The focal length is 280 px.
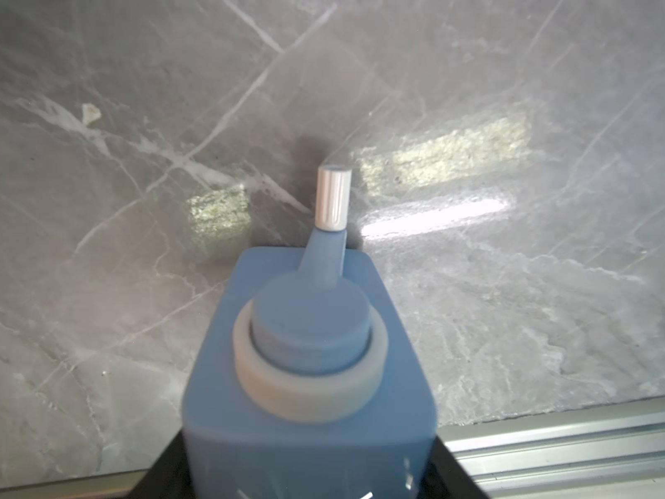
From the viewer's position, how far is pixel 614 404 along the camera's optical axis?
180mm

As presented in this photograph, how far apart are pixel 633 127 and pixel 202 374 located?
0.523ft

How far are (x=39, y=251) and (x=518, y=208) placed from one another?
203 millimetres

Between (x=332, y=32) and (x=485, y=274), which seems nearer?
(x=332, y=32)

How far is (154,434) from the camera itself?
6.58 inches

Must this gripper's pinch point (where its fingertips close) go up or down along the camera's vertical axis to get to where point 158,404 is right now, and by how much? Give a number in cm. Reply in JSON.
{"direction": "down", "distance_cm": 3.5}

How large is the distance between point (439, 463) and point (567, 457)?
204mm

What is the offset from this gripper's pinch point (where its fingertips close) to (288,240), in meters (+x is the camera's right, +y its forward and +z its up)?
(-0.010, 0.022, 0.053)

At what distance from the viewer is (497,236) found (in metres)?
0.125

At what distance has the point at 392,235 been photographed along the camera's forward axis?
0.397 feet

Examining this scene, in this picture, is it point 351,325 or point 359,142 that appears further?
point 359,142

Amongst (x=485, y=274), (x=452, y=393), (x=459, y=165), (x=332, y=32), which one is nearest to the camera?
(x=332, y=32)

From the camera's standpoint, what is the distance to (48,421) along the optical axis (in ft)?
0.514

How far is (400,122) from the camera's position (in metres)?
0.102

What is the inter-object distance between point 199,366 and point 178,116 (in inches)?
3.18

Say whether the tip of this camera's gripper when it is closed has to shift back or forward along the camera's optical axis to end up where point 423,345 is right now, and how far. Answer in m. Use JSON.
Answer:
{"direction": "forward", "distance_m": 0.054}

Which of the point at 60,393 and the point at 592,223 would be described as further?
the point at 60,393

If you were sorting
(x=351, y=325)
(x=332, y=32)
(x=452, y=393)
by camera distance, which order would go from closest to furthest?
(x=351, y=325)
(x=332, y=32)
(x=452, y=393)

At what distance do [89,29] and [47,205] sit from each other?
0.216 ft

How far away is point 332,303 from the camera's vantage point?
63mm

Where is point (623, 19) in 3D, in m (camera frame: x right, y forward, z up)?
(0.090, 0.095, 0.067)

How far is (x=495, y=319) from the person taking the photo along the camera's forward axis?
0.145m

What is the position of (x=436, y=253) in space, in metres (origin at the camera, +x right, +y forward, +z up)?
(0.045, 0.126, -0.002)

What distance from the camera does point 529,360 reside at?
0.522ft

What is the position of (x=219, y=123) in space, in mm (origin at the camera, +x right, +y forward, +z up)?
(-41, 96, 42)

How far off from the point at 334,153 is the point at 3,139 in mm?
122

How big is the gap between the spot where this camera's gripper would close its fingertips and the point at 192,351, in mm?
79
